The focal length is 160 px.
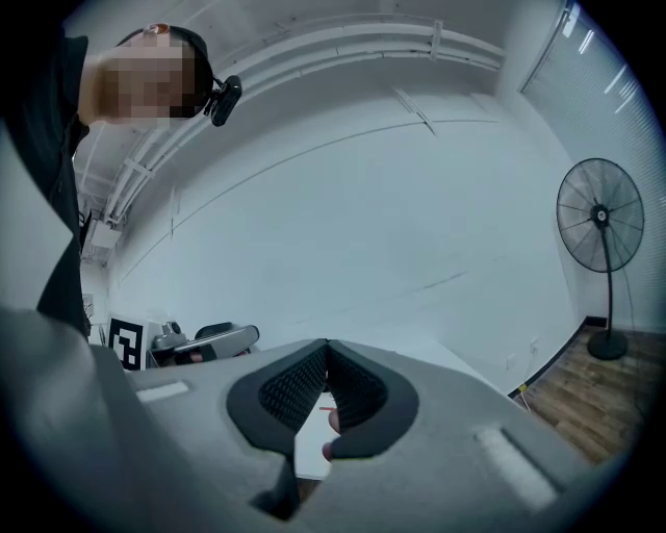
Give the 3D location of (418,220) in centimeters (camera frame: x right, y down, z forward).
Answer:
(48.6, -24.7, 78.5)

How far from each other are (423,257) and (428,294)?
19.5cm

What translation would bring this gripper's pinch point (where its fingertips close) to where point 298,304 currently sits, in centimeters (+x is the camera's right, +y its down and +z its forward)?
(-17.8, 17.2, 75.7)

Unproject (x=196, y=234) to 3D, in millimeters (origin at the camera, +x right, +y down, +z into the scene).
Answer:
(-1150, -257, 1087)

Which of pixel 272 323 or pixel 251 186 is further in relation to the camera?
pixel 251 186

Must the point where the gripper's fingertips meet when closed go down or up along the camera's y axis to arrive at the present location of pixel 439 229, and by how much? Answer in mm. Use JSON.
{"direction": "up", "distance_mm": 249}

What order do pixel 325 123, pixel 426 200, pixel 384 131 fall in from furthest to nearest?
pixel 325 123, pixel 384 131, pixel 426 200

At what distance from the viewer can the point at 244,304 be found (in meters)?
0.93

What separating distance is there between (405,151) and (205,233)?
158.9 cm

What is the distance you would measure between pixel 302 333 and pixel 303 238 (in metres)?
0.54

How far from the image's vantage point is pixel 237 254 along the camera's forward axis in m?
0.97

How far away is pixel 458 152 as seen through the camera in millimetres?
758

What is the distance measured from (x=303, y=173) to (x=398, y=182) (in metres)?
0.60

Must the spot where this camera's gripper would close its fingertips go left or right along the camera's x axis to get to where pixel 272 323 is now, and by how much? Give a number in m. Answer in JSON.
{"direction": "left", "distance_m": 0.347}

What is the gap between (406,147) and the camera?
0.83 metres

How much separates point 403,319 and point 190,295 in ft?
5.14

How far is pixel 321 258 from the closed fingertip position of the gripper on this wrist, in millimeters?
766

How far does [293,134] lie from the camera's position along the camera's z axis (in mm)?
1014

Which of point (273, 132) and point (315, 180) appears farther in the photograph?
point (273, 132)

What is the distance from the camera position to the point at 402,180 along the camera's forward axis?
821 mm

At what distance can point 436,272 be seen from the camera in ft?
2.44

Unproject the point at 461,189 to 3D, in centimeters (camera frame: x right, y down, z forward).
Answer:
(80.0, -45.9, 74.3)

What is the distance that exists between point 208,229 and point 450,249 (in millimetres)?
1675

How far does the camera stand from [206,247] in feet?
3.43

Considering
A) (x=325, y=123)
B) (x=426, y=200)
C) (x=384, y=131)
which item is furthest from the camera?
(x=325, y=123)

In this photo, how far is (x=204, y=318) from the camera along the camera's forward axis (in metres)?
0.99
